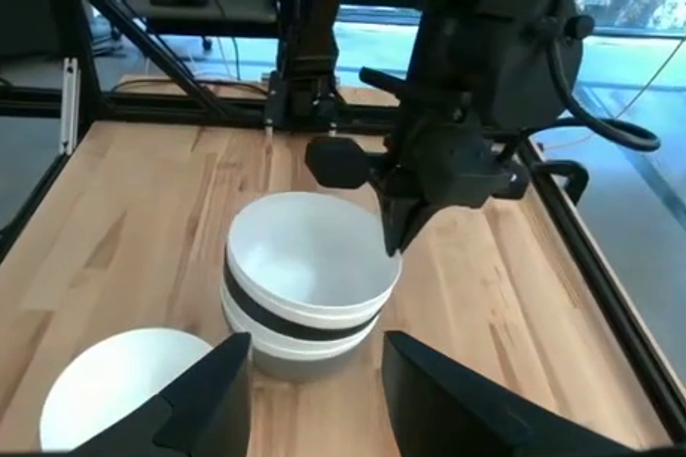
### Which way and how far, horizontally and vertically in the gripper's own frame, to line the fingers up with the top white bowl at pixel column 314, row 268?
right by 0.027 m, down by 0.111 m

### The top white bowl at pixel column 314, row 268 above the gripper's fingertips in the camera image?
yes

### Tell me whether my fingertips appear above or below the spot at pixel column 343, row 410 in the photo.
above

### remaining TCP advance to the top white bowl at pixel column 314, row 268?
0.345 m

